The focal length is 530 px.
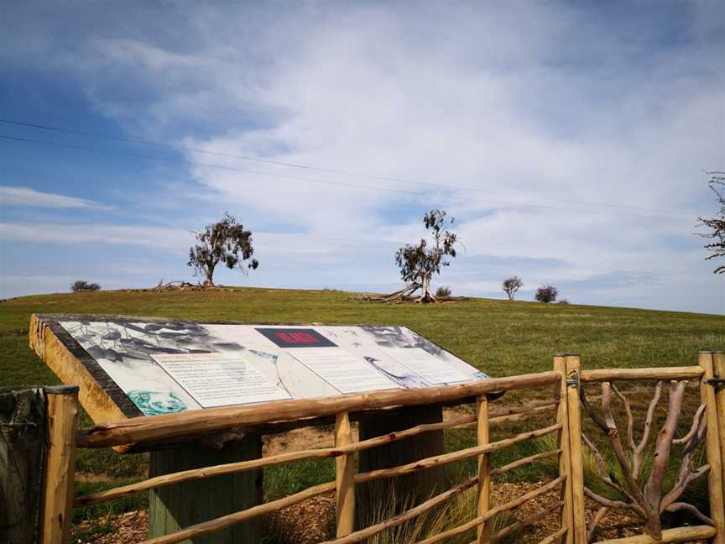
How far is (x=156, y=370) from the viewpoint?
2846 mm

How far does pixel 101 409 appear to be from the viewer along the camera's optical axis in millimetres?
2539

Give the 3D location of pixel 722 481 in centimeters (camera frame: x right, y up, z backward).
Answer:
(287, -167, -427)

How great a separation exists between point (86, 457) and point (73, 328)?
407 cm

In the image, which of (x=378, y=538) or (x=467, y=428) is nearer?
(x=378, y=538)

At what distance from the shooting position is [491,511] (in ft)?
11.1

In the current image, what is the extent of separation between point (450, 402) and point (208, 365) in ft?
5.15

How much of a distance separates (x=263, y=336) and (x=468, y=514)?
6.55ft

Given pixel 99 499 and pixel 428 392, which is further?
pixel 428 392

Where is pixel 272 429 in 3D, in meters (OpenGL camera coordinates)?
(-0.46, -0.80, -2.73)

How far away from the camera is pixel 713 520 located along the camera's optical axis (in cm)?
423

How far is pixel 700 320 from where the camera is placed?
2811 cm

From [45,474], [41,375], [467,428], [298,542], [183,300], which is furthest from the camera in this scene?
[183,300]

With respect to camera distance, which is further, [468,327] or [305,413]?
[468,327]

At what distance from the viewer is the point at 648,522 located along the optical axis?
160 inches

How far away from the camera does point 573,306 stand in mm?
41156

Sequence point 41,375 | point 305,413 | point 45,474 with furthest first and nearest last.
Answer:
point 41,375 > point 305,413 > point 45,474

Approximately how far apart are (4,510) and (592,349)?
15.3 meters

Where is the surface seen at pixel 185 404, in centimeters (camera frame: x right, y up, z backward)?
(-87, -65, -263)

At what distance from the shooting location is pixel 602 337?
18.2 meters

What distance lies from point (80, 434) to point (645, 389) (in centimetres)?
1033

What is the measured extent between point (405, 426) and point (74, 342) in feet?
7.99

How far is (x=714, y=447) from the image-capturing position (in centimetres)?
427
